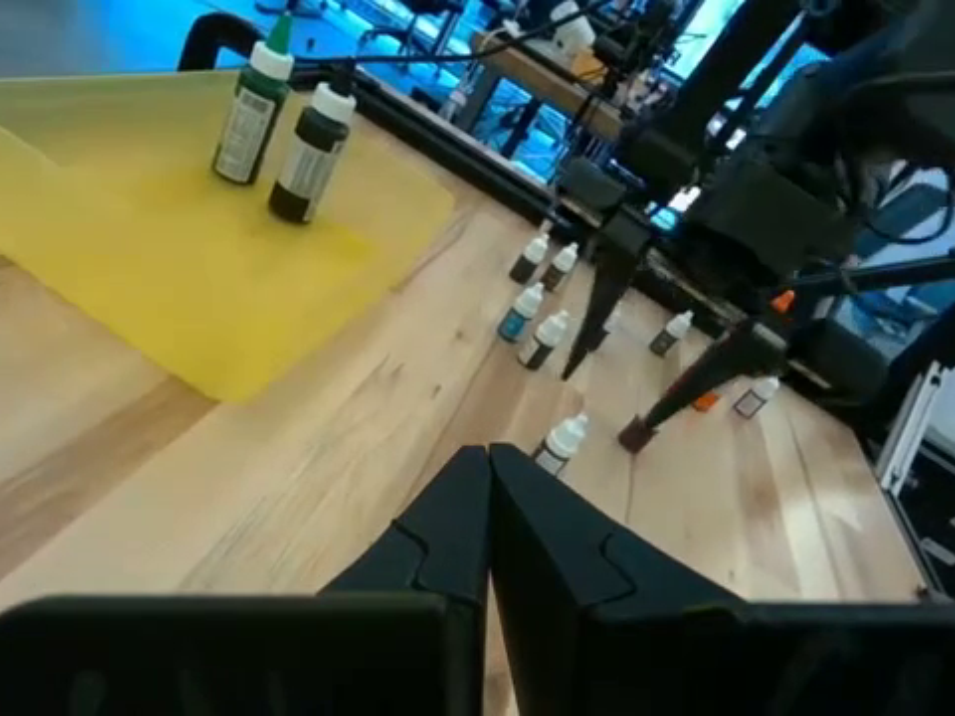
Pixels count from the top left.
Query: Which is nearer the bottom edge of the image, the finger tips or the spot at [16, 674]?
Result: the spot at [16, 674]
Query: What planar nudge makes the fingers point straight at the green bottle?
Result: 12.7 centimeters to the left and 8.2 centimeters up
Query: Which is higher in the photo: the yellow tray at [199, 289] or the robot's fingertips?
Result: the yellow tray at [199, 289]
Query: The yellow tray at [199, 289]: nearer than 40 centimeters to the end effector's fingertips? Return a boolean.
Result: true
